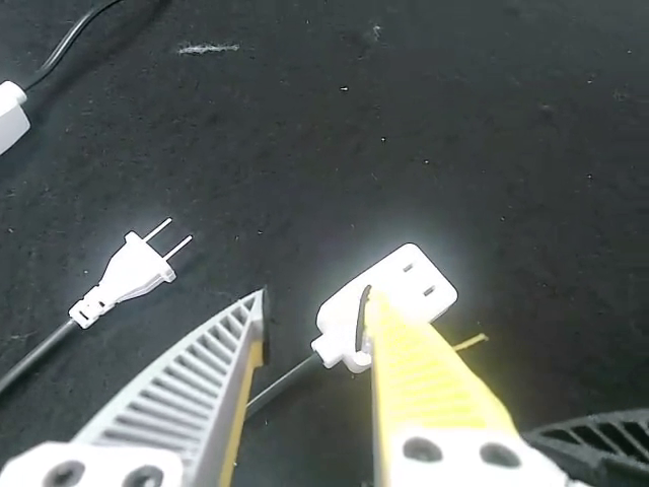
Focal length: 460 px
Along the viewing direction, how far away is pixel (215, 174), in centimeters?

About 22.4 cm from the camera.

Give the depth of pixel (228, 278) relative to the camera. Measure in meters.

0.197 m, roughly.

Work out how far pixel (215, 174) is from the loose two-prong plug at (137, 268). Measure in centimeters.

I get 6.3 cm.

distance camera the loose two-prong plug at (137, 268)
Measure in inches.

The depth is 7.2 in.

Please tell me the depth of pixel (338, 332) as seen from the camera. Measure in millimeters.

Around 173 mm.

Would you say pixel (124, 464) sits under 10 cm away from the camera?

Yes.

